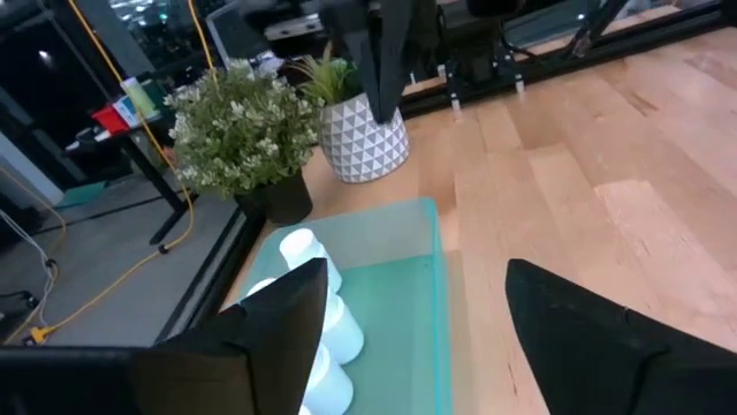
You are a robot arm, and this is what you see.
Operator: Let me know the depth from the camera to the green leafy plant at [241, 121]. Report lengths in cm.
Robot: 41.1 cm
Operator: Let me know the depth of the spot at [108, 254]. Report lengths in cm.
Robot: 288.9 cm
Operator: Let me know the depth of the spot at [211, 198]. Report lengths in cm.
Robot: 306.3 cm
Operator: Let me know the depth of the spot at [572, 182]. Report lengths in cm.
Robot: 40.4 cm
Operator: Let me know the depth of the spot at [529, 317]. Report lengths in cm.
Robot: 9.0 cm
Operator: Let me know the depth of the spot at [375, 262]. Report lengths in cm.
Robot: 40.9 cm
